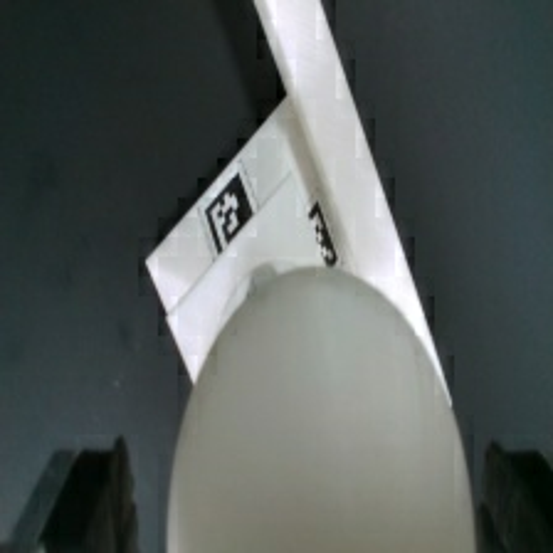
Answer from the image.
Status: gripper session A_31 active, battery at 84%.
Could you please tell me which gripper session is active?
Session A_31
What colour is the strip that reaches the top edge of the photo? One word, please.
White
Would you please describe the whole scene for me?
A large, smooth, pale grey rounded object fills the lower middle of the view, with dark gripper parts at the bottom corners. Beyond it, white flat pieces with black-and-white square markers and a long white strip lie against a plain dark surface.
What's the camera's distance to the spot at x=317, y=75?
~0.173 m
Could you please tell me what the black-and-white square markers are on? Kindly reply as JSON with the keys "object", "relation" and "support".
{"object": "black-and-white square markers", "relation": "on", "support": "white flat pieces"}
